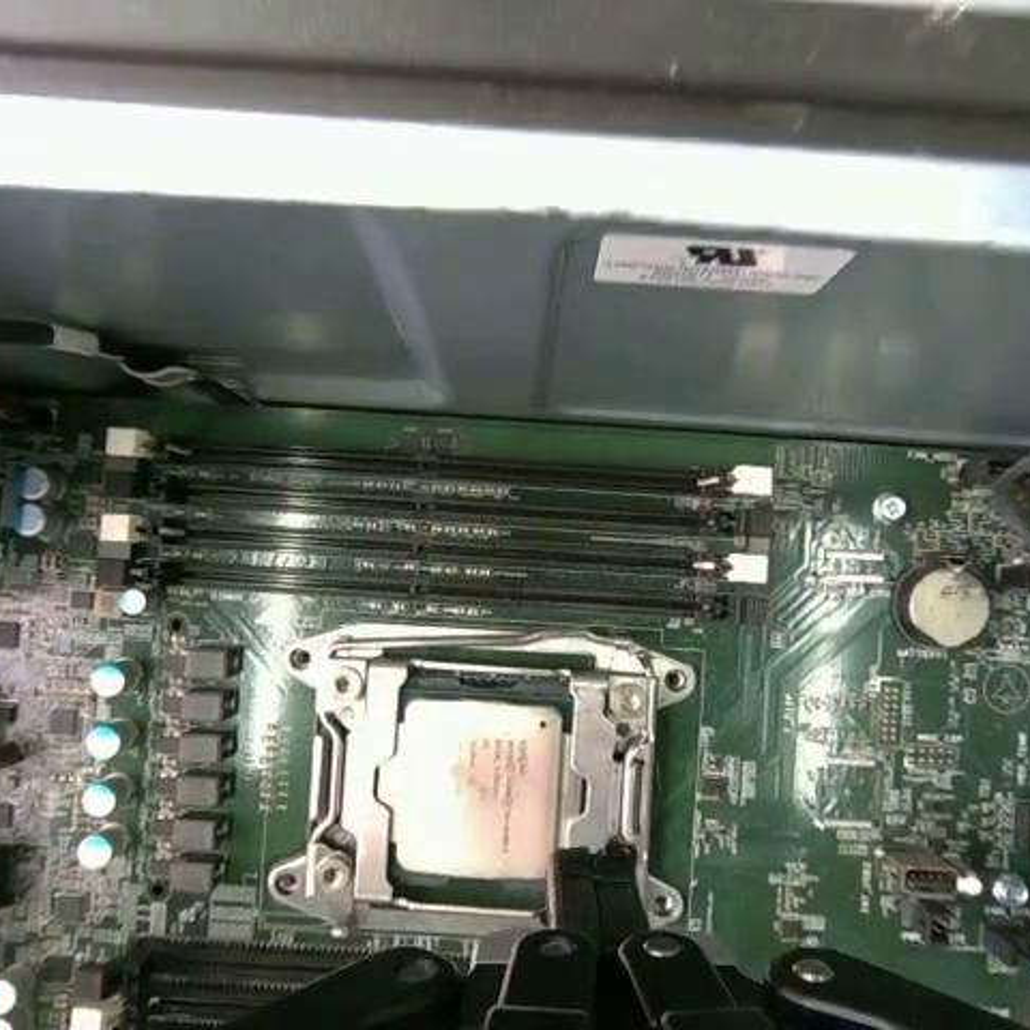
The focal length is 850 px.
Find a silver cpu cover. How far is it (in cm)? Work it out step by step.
Position in the image: (473, 782)
Opposite edges: (314, 775), (651, 791)
Span in the image = √((651 - 314)² + (791 - 775)²) = 337 px
True span ≈ 8.2 cm
Distance = focal length · true span / span in the image = 850 · 8.2 / 337 = 20.7 cm
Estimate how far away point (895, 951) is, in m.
0.212
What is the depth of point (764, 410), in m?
0.189
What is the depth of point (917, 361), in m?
0.145
